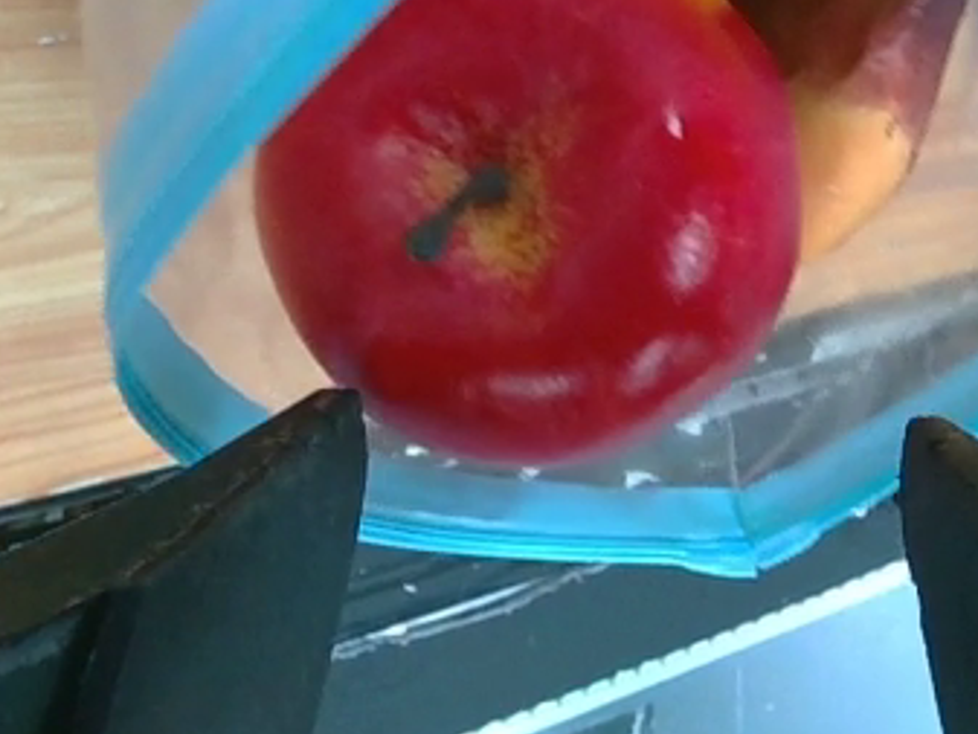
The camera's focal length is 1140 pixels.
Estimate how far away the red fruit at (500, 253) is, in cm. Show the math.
Real size: about 7.0 cm
Opposite edges: (363, 390), (739, 15)
Size in the image = sqrt((739 - 363)^2 + (390 - 15)^2) = 531 px
Distance from the camera = focal length * real size / size in the image = 1140 * 7.0 / 531 = 15.0 cm
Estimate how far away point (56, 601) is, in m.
0.081
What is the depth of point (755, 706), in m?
0.469
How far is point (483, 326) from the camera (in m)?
0.140
